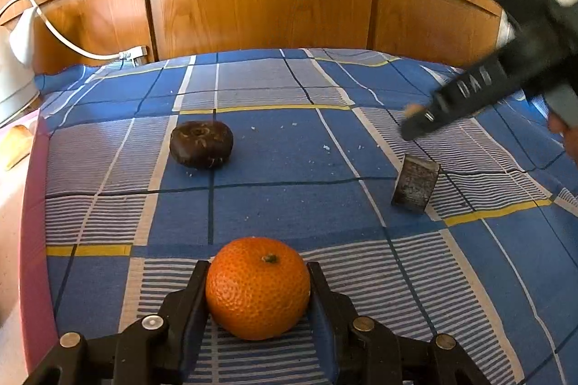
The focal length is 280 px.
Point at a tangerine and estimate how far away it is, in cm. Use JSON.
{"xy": [257, 288], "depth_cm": 8.7}
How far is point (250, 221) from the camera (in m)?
0.15
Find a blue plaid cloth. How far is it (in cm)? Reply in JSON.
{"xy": [273, 152], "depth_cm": 20.2}
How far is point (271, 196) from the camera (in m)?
0.17
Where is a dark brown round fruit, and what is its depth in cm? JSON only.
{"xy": [202, 144], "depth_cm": 17.7}
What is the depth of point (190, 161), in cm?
17.7
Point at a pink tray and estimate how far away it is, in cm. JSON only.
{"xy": [33, 244], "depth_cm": 10.9}
